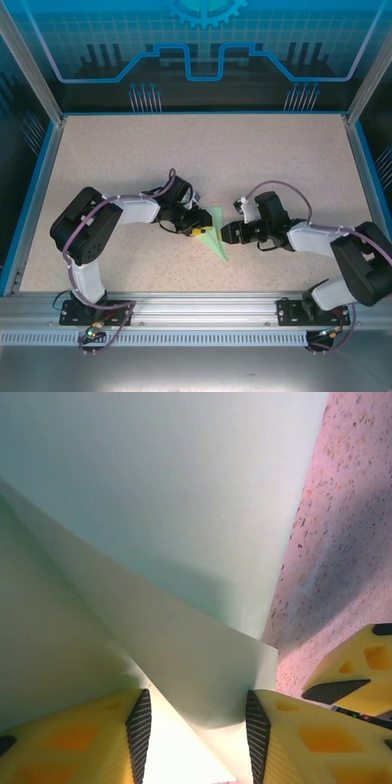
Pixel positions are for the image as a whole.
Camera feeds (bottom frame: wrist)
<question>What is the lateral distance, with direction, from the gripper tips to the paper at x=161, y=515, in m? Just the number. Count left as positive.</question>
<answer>0.009</answer>
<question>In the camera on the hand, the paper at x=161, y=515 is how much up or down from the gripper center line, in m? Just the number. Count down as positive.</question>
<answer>-0.055</answer>
